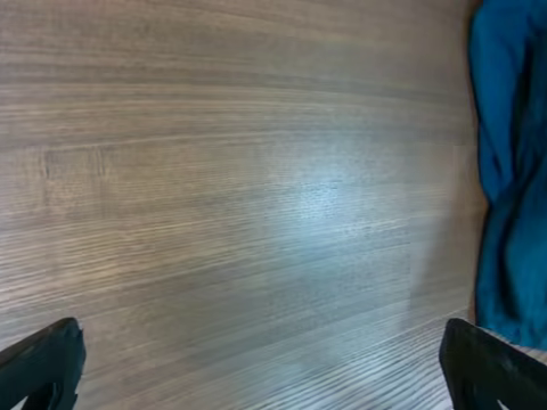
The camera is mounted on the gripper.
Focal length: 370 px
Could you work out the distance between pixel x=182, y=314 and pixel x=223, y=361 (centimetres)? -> Going straight from pixel x=182, y=314 to pixel x=223, y=361 covers 5.5 cm.
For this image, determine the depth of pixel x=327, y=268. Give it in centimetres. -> The range from the camera to pixel x=327, y=268 is 36.8 cm.
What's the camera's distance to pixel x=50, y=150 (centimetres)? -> In camera coordinates, pixel x=50, y=150 has a depth of 24.9 cm.
